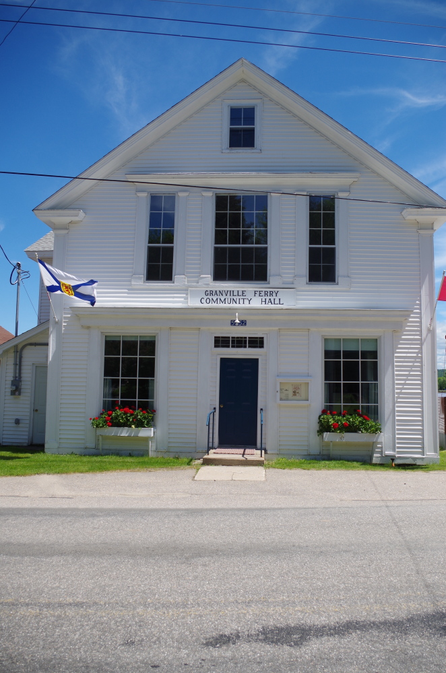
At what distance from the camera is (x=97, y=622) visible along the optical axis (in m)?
4.05

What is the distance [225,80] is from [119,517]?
36.3 ft

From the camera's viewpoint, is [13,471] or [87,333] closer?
[13,471]

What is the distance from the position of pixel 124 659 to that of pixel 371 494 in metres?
6.19

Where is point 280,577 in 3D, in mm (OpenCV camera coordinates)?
(542, 2262, 4988)

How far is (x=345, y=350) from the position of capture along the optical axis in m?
12.8

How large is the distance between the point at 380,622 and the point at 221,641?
1.26 meters

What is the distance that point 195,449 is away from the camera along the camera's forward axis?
12.7 m

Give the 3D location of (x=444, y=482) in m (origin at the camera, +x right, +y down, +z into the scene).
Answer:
(4.25, 2.79, 10.16)

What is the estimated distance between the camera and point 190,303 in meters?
13.0

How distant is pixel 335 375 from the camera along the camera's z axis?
12.8 m

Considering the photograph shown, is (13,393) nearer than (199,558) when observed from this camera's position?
No

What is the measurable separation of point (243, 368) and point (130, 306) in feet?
10.3

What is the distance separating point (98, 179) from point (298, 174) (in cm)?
483

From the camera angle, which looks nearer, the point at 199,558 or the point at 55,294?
the point at 199,558

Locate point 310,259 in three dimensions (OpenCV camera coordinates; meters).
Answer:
(2.18, -1.92, 13.13)

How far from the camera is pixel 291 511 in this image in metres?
7.53

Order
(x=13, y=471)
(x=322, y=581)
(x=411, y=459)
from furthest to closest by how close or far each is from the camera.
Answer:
(x=411, y=459) > (x=13, y=471) > (x=322, y=581)

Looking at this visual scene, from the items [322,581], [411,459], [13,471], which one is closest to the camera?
[322,581]

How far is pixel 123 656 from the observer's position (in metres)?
3.60

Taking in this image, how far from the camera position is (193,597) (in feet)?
14.8

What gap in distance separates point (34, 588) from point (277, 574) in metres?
2.22

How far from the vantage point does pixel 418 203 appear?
12977 mm
